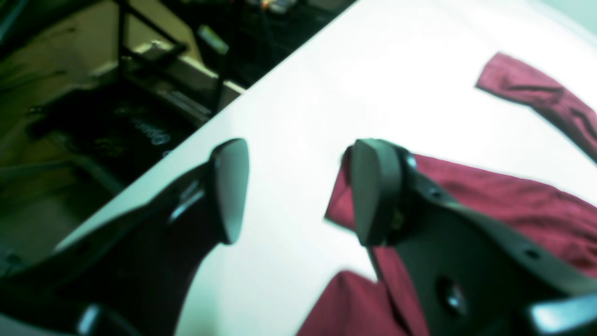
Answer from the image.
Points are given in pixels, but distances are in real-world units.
Please estimate how far pixel <470, 164> lies from pixel <245, 237>. -> approximately 25.1 centimetres
what depth is pixel <517, 149> at -> approximately 29.0 centimetres
From where this photo was taken, how far away is pixel <410, 32>? -> approximately 43.0 centimetres
More than 40 centimetres between the camera and pixel <245, 237>? -> no
Depth-wise, which is further back, pixel <183, 192> or pixel <464, 36>? -> pixel <464, 36>
